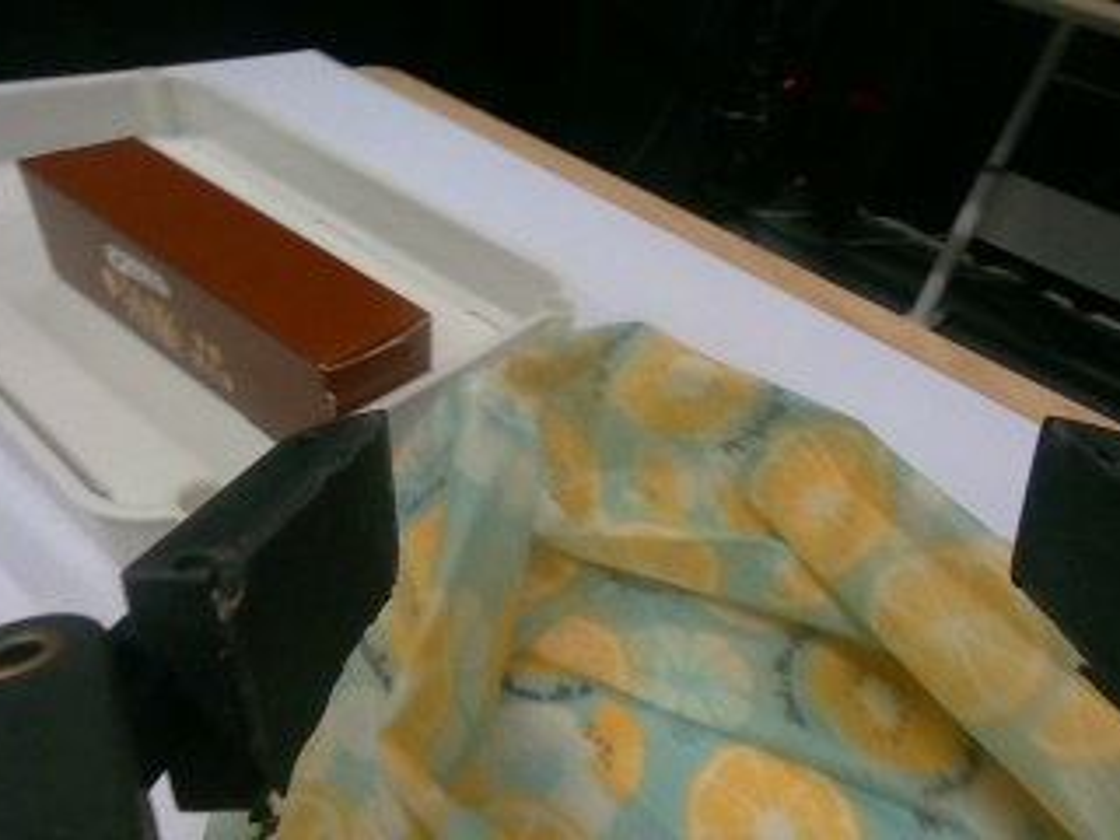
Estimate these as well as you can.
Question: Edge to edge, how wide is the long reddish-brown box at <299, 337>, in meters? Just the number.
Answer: 0.066

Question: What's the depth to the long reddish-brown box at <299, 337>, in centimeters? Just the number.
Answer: 25.0

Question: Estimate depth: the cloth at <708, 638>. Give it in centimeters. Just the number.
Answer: 25.2

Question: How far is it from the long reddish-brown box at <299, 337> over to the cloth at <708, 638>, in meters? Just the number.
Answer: 0.168

